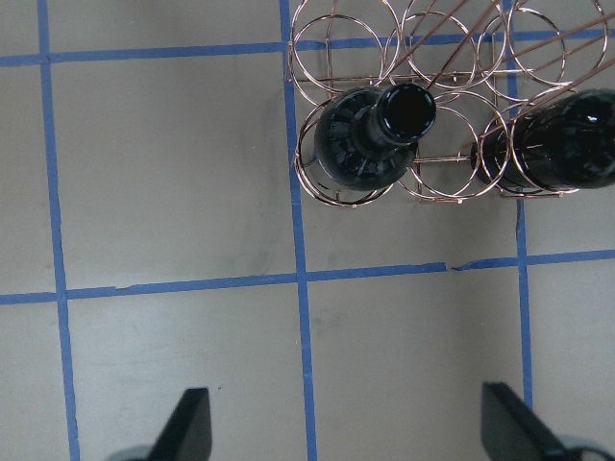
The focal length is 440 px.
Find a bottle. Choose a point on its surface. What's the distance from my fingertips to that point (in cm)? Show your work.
Where the fingertips would meet: at (343, 394), depth ≈ 16.0 cm
Bottle: at (363, 138), depth ≈ 26.5 cm
Ahead = object depth − fingertip depth = 26.5 − 16.0 = 10.5 cm
Right of the fingertips ≈ 1.9 cm
Down from the fingertips ≈ -11.3 cm
Straight-line distance = √(ahead² + right² + down²) = √(10.5² + 1.9² + (-11.3)²) = 15.5 cm
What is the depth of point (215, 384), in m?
0.46
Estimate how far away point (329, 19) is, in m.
0.46
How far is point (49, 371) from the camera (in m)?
0.45
